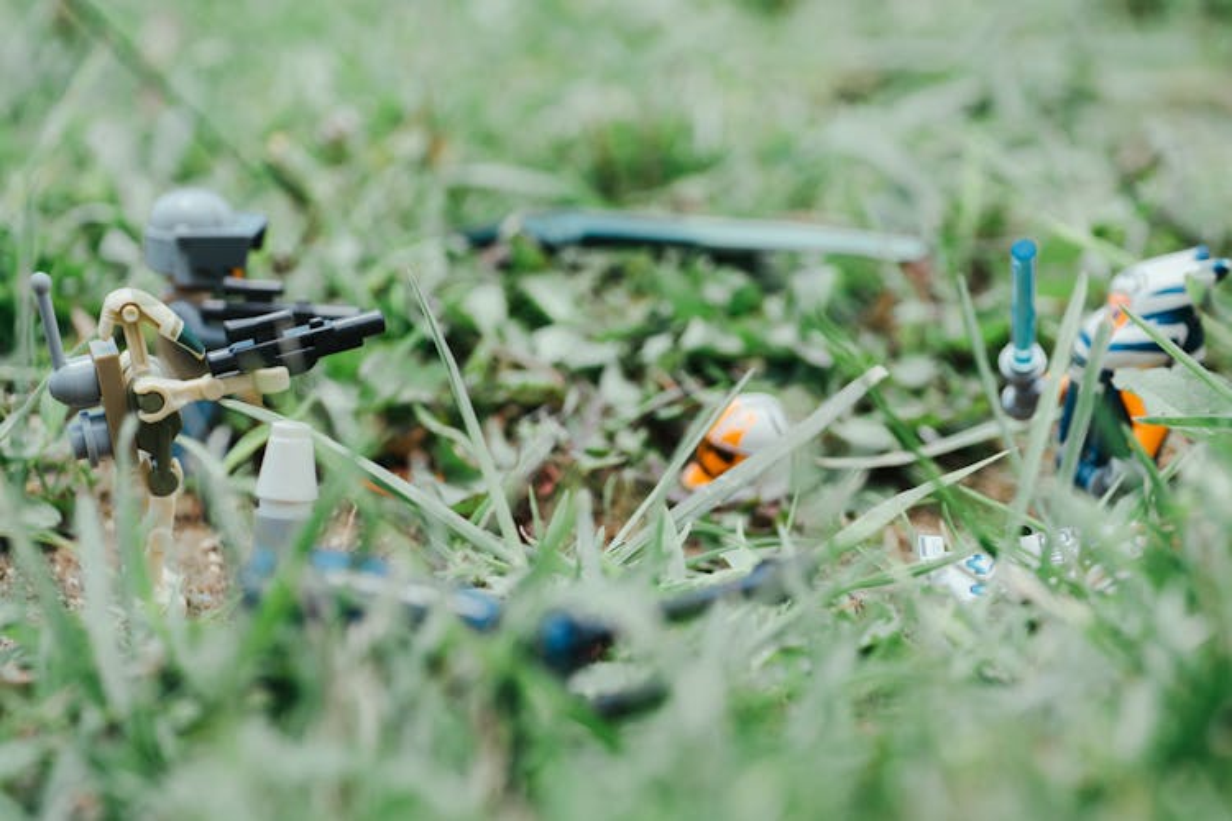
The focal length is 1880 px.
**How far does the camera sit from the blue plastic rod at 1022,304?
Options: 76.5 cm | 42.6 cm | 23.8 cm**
23.8 cm

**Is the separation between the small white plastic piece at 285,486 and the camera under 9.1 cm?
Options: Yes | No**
No

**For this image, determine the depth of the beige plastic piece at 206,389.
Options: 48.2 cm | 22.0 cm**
22.0 cm

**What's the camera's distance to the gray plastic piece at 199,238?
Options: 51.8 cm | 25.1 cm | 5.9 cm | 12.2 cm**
25.1 cm

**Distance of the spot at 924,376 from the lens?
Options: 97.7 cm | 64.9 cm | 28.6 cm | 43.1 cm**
28.6 cm

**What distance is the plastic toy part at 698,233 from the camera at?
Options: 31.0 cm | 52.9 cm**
31.0 cm

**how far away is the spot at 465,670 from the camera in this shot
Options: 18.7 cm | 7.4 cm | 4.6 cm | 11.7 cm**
18.7 cm

